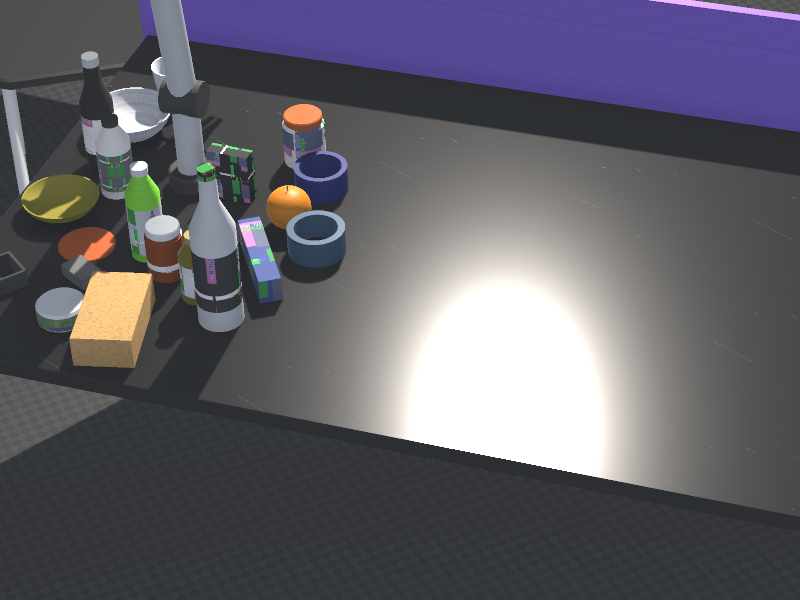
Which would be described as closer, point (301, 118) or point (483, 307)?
point (483, 307)

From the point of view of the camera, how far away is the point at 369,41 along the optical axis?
4233mm

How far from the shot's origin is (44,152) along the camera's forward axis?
18.510ft

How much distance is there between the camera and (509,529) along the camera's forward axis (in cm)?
449.5

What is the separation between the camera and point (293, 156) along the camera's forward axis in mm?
3976

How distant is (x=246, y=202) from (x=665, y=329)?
31.59 inches

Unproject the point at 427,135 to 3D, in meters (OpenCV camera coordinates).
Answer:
(0.051, -0.303, 4.078)

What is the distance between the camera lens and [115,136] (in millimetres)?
3881

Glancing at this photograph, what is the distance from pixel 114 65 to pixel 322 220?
143.8 cm

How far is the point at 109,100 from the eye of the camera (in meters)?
3.94

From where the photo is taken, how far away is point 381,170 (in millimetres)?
3992

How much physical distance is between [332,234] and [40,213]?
528 millimetres

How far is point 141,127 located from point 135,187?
43.2 centimetres

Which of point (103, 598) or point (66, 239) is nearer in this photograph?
point (66, 239)

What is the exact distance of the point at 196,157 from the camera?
12.856ft

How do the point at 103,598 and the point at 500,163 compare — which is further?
the point at 103,598

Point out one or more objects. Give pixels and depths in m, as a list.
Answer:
- box (112, 319): 3.581 m

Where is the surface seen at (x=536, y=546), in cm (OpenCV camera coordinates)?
(27.5, 49.6, 445.3)
